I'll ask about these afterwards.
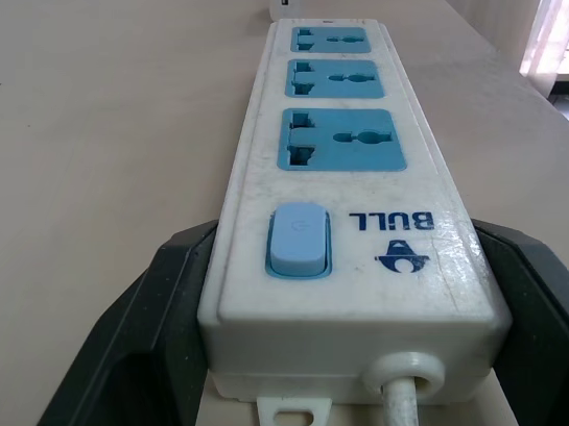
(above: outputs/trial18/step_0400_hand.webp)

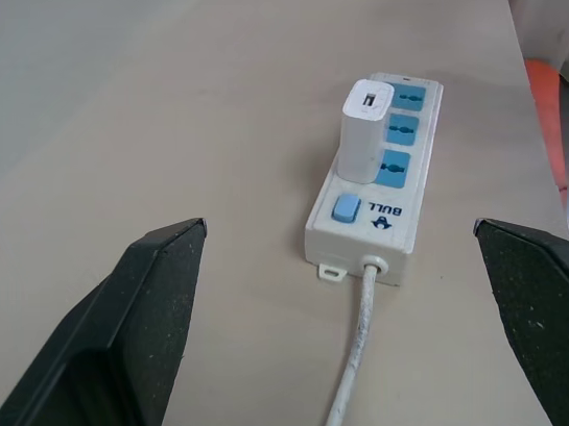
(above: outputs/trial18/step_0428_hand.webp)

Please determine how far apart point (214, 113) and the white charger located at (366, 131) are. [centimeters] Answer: 16.4 cm
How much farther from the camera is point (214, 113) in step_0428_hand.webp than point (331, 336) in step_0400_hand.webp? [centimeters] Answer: 26.3 cm
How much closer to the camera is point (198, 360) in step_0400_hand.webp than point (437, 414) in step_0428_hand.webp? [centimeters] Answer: 10.5 cm
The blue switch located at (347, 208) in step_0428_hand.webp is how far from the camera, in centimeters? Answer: 22.0 cm
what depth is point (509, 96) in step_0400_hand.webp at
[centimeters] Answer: 20.6 cm
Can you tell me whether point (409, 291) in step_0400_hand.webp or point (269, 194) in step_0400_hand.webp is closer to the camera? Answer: point (409, 291) in step_0400_hand.webp
